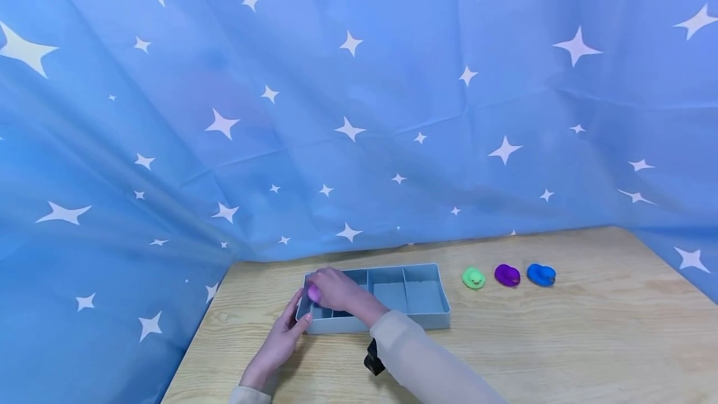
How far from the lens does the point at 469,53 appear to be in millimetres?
409

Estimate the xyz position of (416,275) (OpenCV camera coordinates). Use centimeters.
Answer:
(14.3, 17.9, 58.0)

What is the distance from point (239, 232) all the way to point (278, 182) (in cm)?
16.0

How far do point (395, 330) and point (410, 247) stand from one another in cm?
32.8

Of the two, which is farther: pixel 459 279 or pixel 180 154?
pixel 459 279

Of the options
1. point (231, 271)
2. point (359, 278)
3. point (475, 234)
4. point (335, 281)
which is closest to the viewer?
point (335, 281)

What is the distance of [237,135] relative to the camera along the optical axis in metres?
0.51

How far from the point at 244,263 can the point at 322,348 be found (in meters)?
0.35

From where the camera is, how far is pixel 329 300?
481 mm

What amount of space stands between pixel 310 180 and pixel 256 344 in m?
0.39

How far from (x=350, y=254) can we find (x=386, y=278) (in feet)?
0.50

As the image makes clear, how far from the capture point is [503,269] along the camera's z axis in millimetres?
557

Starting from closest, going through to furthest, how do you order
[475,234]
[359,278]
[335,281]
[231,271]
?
1. [335,281]
2. [359,278]
3. [475,234]
4. [231,271]

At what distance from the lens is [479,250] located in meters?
0.64

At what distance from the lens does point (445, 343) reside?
486 millimetres

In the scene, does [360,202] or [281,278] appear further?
[281,278]

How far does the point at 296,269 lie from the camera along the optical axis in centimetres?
70.2

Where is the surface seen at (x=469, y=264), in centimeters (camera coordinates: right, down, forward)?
(27.1, 15.8, 60.6)

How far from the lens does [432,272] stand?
587mm

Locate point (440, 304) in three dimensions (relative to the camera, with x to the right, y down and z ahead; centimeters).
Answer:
(17.5, 22.5, 52.2)

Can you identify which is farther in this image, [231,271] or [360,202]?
[231,271]

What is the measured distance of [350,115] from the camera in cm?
45.8

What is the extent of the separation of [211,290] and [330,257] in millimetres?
315
